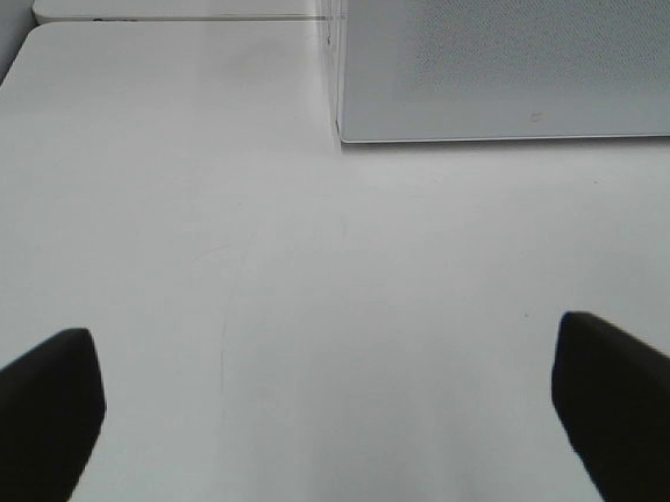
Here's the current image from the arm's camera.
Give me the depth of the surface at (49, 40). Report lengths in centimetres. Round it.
Looks like 62 centimetres.
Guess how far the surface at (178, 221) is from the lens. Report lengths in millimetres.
Maybe 452 millimetres.
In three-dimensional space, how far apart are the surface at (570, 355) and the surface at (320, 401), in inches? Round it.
About 10 inches apart.
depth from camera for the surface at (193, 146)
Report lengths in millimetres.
The camera is 511 millimetres from the surface at (193, 146).
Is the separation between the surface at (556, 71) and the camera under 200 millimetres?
no
